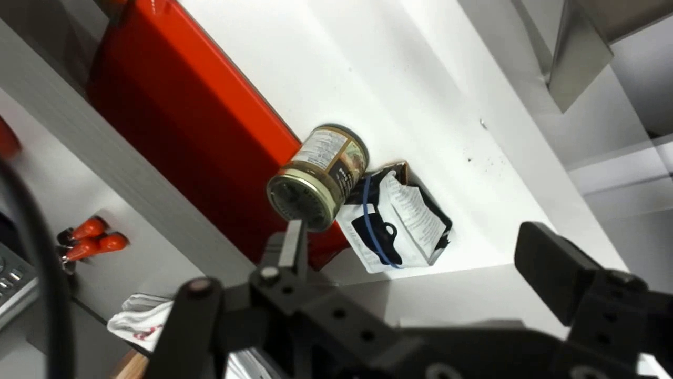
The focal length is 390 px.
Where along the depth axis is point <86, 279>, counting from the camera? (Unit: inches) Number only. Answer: 24.8
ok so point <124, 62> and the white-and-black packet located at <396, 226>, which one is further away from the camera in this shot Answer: point <124, 62>
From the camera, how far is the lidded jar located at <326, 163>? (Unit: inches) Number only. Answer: 14.3
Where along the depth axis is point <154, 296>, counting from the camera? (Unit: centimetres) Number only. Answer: 48.6
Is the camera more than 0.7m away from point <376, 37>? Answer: No
